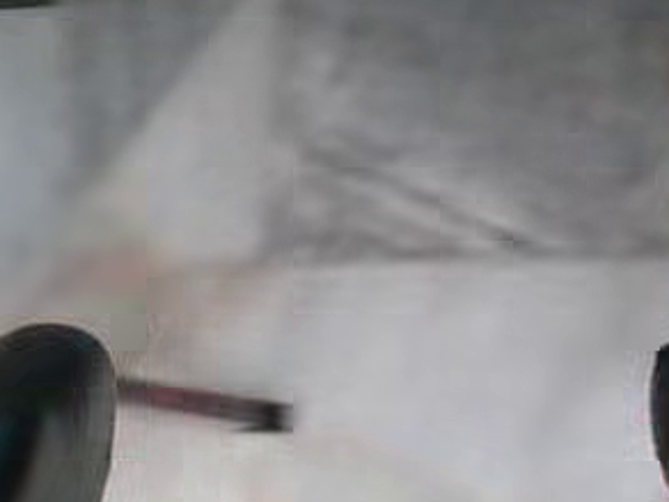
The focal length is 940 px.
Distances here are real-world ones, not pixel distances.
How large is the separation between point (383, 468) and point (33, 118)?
47.1 cm

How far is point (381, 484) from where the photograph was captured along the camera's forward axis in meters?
0.687

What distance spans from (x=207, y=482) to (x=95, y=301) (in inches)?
7.62

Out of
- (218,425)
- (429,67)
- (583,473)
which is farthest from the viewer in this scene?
(429,67)

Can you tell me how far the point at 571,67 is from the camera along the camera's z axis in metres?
0.802

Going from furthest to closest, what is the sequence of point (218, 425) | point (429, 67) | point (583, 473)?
point (429, 67) > point (218, 425) > point (583, 473)

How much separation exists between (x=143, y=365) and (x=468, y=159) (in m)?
0.323

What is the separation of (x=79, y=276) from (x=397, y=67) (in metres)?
0.336

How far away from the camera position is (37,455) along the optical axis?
7.2 cm

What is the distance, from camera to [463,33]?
82.5cm

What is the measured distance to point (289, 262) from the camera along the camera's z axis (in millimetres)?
777

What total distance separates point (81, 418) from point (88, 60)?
2.776ft

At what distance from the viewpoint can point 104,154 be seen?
845 millimetres

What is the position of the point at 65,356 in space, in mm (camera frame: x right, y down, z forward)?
(-25, 10, 85)

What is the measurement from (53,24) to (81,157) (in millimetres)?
152

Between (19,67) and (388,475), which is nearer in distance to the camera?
(388,475)

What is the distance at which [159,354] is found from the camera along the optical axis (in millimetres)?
772

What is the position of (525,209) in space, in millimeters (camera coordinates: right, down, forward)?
(153, -33, 755)

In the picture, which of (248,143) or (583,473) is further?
(248,143)

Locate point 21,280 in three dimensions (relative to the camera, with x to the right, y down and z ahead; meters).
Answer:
(-0.282, 0.027, 0.821)

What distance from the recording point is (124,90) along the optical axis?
86.2 cm

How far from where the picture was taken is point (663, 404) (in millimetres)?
102

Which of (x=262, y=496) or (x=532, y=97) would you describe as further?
(x=532, y=97)
